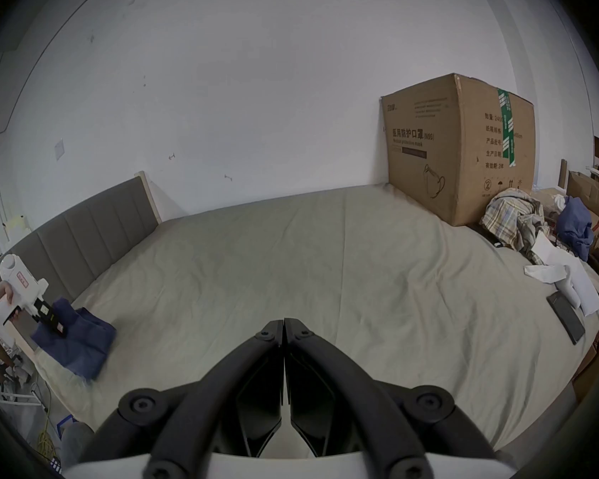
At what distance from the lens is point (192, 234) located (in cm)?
83.4

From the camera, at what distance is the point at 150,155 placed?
973 mm

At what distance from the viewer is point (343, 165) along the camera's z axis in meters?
1.042

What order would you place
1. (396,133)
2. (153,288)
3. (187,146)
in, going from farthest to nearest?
(187,146)
(396,133)
(153,288)

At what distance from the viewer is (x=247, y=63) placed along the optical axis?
760 millimetres

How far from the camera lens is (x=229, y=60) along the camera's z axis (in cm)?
74.2

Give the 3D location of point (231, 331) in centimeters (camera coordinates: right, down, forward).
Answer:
(-12.9, 18.0, 35.2)

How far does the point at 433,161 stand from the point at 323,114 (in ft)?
1.956

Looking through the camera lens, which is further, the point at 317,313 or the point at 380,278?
the point at 380,278

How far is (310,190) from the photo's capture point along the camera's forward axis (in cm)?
111.2

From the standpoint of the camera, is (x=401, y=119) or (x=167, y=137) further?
(x=167, y=137)

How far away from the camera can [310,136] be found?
3.180ft

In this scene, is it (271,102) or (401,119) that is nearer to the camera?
(401,119)

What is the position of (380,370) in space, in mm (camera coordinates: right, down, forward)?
(123, 194, 246)

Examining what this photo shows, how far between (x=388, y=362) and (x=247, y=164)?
3.519ft

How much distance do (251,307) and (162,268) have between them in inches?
16.79

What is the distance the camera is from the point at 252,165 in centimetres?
104.1

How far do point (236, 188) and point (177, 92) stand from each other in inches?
27.70

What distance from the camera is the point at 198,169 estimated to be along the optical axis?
1041 millimetres

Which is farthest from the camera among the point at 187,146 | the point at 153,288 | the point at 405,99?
the point at 187,146

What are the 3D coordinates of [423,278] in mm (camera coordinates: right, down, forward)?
(275, 88, 391)

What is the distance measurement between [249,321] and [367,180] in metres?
0.992

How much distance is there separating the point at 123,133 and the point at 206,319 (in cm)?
140.8
